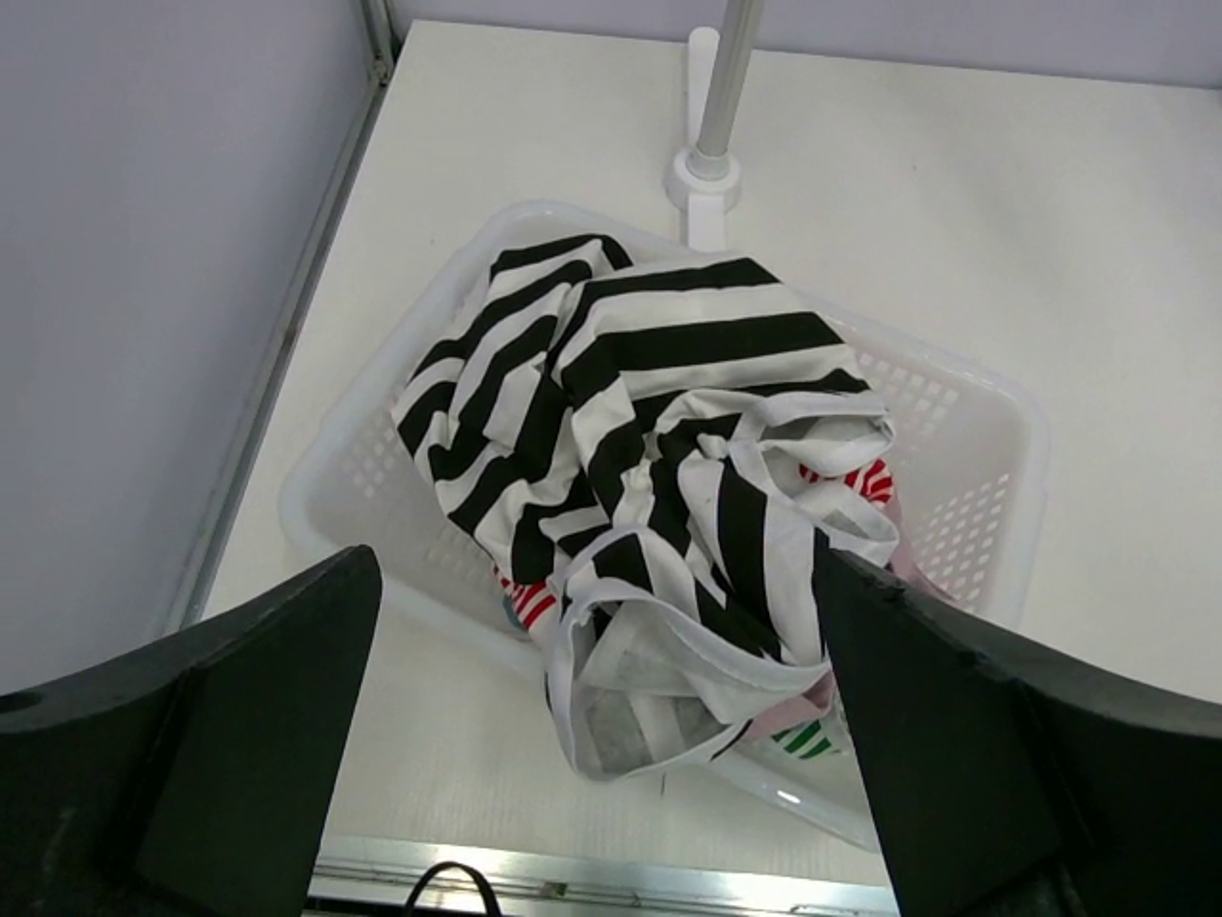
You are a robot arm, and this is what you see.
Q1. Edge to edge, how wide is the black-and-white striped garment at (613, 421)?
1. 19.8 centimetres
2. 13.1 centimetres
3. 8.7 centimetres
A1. 1

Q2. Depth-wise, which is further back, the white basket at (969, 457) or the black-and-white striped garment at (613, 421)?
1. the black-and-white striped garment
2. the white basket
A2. 2

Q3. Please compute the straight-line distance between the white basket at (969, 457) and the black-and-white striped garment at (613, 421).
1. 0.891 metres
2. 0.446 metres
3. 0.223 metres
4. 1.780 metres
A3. 3

